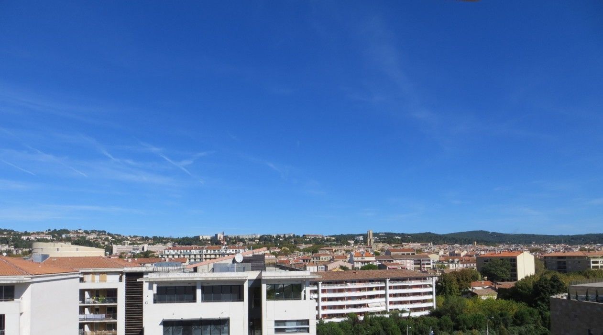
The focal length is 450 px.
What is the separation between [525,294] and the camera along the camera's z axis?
65438 mm

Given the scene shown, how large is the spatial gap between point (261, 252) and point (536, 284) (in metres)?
54.5

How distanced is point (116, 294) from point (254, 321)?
1341 centimetres

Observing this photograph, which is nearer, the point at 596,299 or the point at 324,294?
the point at 596,299

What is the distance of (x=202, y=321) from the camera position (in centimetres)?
1652

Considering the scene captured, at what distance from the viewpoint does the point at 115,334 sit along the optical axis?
26609 mm

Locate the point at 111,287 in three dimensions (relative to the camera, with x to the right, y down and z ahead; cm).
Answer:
(-1137, 715, 2667)

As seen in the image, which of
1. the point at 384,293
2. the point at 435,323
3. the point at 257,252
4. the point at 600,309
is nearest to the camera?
the point at 600,309

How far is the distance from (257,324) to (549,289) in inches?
2256

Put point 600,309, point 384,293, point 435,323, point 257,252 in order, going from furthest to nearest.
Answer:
1. point 384,293
2. point 435,323
3. point 257,252
4. point 600,309

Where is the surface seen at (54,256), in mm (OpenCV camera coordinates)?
(-18840, 6796, 34031)

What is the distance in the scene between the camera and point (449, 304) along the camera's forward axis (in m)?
61.7

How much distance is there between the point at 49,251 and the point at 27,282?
25.9 meters

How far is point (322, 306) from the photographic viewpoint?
6219 centimetres

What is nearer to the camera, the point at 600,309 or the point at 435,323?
the point at 600,309

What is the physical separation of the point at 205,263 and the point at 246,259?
2321 mm

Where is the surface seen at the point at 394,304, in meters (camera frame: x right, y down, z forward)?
(13.80, 20.38, 66.44)

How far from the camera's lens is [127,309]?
87.5 feet

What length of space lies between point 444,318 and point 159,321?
4731 cm

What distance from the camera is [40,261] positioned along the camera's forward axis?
2520cm

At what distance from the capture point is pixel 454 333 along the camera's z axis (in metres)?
51.7

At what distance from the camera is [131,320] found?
26609 millimetres

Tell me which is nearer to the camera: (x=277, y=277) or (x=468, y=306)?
(x=277, y=277)
